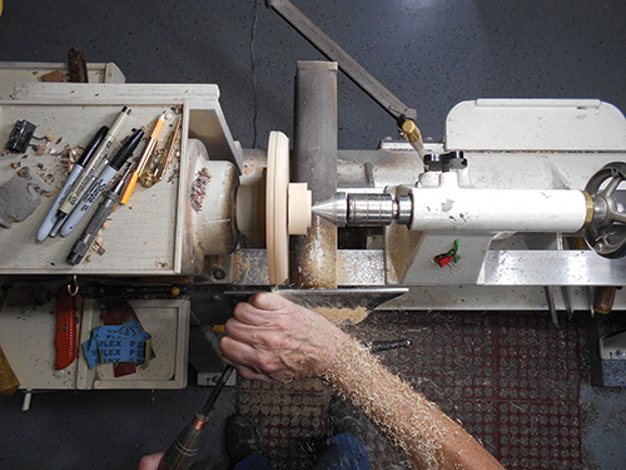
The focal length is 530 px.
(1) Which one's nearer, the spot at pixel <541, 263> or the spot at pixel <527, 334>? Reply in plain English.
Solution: The spot at pixel <541, 263> is nearer the lens.
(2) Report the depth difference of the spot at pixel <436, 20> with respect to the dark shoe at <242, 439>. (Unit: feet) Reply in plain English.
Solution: The spot at pixel <436, 20> sits 1.0 feet further back.
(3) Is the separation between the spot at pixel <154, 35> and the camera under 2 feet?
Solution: nope
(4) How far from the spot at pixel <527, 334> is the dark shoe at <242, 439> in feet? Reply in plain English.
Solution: Just about 2.7 feet.
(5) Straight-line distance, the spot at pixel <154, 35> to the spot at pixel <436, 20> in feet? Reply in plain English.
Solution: They're about 2.9 feet apart.
